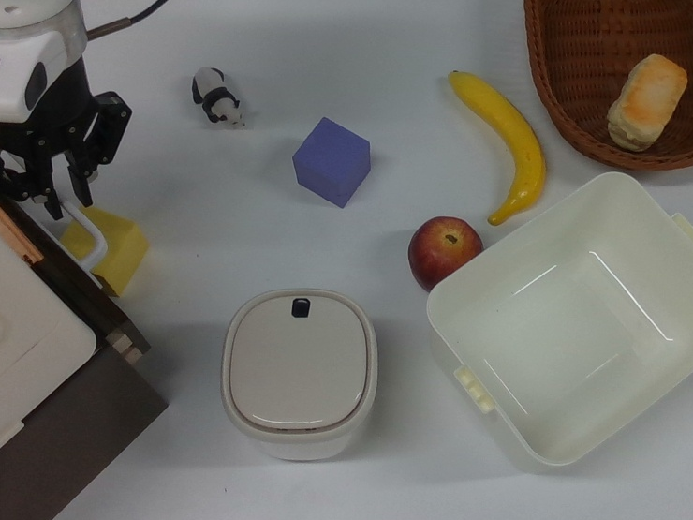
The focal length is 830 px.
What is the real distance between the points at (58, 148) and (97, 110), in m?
0.045
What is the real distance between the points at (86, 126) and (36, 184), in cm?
6.4
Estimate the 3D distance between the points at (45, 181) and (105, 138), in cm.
6.0
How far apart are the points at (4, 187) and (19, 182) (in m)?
0.013
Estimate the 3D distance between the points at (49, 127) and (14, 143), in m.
0.044
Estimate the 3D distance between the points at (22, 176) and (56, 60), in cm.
16.0
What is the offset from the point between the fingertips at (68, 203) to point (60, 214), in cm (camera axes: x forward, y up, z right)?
-1.5, -0.9, -0.1
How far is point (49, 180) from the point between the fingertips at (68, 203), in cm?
5.5
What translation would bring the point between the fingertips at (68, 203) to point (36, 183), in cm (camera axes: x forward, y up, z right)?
-5.3, 1.6, -0.7
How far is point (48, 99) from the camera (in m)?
0.612
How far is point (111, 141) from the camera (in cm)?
71.7
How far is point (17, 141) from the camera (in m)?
0.651
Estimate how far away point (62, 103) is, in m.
0.623
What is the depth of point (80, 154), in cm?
69.5
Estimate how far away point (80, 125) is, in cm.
68.1
